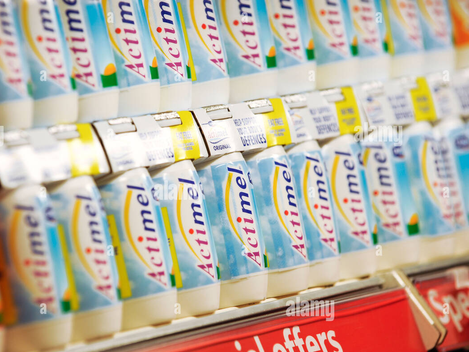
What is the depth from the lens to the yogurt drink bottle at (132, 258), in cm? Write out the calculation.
Opposite edges: (127, 170), (153, 325)
Actual size parallel to the image plane: about 7.4 cm
Size in the image = sqrt((153 - 127)^2 + (325 - 170)^2) = 157 px
Focal length: about 1760 px
Depth = focal length * actual size / size in the image = 1760 * 7.4 / 157 = 83.0 cm
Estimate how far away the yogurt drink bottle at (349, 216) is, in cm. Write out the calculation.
Opposite edges: (340, 136), (361, 277)
Actual size parallel to the image plane: about 7.3 cm
Size in the image = sqrt((361 - 340)^2 + (277 - 136)^2) = 143 px
Depth = focal length * actual size / size in the image = 1760 * 7.3 / 143 = 89.8 cm
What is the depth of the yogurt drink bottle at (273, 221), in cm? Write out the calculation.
Opposite edges: (268, 147), (291, 294)
Actual size parallel to the image plane: about 7.4 cm
Size in the image = sqrt((291 - 268)^2 + (294 - 147)^2) = 149 px
Depth = focal length * actual size / size in the image = 1760 * 7.4 / 149 = 87.4 cm
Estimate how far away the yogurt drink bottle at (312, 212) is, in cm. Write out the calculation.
Opposite edges: (303, 141), (328, 285)
Actual size parallel to the image plane: about 7.3 cm
Size in the image = sqrt((328 - 303)^2 + (285 - 141)^2) = 146 px
Depth = focal length * actual size / size in the image = 1760 * 7.3 / 146 = 88.0 cm
